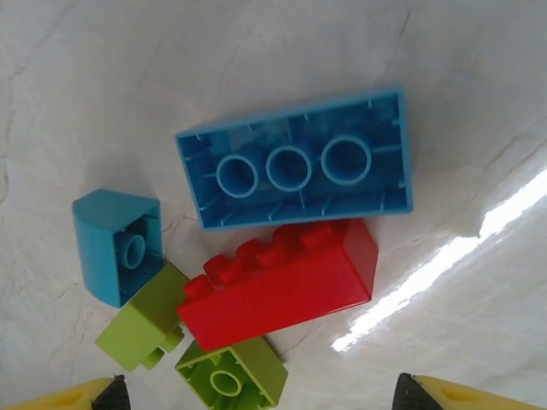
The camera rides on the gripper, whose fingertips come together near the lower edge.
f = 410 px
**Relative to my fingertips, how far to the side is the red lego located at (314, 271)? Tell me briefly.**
Something like 1.5 cm to the right.

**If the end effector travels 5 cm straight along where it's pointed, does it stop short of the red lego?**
no

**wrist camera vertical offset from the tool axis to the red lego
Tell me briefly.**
1.5 cm up.

